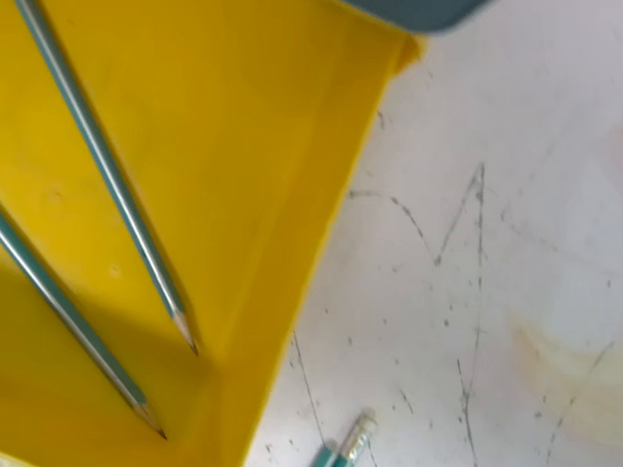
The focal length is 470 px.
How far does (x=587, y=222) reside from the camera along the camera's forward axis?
269 millimetres

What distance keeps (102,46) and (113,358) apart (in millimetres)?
118

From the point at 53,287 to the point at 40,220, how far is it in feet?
0.086

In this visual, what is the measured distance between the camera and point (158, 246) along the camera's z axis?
0.185 meters

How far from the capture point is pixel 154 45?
0.189m

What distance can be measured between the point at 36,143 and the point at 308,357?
0.142 m

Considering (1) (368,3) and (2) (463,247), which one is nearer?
(1) (368,3)

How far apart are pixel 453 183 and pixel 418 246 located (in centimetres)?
3.3

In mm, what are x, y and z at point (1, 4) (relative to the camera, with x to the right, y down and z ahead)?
(-122, -86, 168)

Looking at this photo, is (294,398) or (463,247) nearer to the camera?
(294,398)

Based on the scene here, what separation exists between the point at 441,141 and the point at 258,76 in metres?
0.092

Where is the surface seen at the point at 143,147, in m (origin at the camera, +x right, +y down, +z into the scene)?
(-0.069, -0.033, 0.185)

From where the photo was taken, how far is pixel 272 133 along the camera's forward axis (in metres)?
0.205

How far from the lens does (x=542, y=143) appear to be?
0.864ft

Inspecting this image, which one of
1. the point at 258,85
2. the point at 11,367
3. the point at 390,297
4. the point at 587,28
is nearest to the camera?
the point at 11,367

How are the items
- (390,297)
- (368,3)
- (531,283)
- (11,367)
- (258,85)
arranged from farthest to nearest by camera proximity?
(531,283) > (390,297) > (258,85) > (11,367) > (368,3)

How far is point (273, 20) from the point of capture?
0.683ft

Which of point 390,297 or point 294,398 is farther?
point 390,297

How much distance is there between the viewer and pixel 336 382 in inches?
8.40

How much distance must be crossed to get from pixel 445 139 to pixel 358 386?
4.49 inches

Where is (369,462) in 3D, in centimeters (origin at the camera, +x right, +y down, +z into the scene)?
(2.4, 9.6, 21.6)

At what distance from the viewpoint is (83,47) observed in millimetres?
178

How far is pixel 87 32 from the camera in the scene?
0.179 meters
